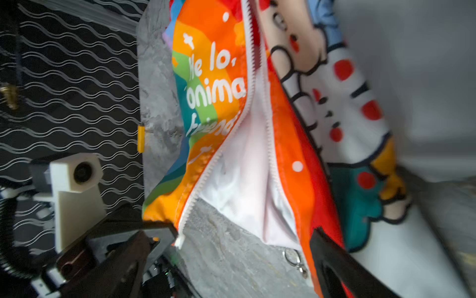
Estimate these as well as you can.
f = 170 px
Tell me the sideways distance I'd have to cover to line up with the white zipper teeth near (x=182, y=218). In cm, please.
4.3 cm to the left

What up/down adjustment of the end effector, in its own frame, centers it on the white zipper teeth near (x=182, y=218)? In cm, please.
4.4 cm down

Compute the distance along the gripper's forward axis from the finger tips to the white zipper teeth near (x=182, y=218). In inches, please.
2.0 in

